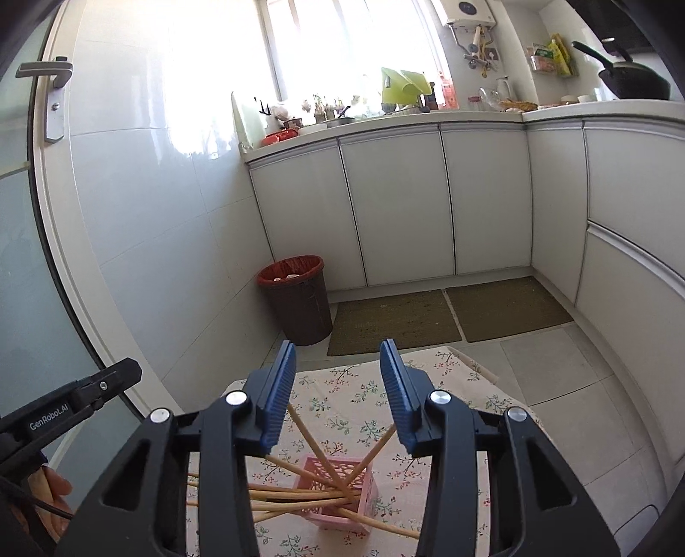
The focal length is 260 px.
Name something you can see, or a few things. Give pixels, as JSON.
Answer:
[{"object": "pink basket", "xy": [364, 510]}]

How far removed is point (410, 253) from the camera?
1.084 metres

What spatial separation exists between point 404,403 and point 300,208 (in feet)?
3.469

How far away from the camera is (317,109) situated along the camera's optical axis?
4.417ft

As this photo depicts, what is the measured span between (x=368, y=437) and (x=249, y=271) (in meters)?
0.785

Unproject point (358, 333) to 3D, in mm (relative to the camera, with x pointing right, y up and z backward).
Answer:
(82, -198, -1024)

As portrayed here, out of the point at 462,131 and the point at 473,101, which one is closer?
the point at 462,131

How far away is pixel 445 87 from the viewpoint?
1150 millimetres

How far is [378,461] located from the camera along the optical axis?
0.306 metres

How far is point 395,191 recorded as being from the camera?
0.973m

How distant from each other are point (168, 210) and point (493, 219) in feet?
3.851

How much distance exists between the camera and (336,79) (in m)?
1.293

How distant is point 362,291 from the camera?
121.4 cm

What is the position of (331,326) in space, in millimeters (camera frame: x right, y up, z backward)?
(-26, -179, -1086)

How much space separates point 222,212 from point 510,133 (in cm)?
116.3

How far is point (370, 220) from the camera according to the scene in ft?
3.422

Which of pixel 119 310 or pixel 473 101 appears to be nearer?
pixel 119 310

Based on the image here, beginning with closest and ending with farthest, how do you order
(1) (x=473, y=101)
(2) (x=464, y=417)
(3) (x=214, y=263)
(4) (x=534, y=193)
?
(2) (x=464, y=417)
(3) (x=214, y=263)
(4) (x=534, y=193)
(1) (x=473, y=101)
